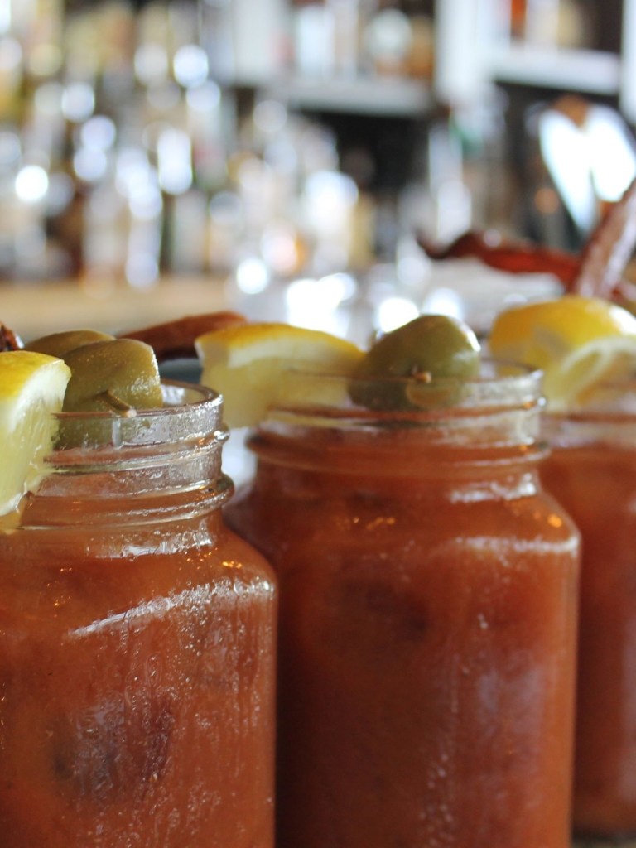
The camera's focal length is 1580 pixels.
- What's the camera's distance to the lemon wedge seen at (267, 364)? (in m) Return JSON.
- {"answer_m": 0.383}
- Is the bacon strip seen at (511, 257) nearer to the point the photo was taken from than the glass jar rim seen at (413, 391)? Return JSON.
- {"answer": false}
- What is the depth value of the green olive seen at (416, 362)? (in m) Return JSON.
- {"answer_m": 0.376}
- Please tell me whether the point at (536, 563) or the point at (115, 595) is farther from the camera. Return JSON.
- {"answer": "point at (536, 563)"}
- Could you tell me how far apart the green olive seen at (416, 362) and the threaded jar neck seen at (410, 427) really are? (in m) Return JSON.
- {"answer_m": 0.016}
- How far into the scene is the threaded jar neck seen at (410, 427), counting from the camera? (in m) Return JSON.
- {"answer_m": 0.374}
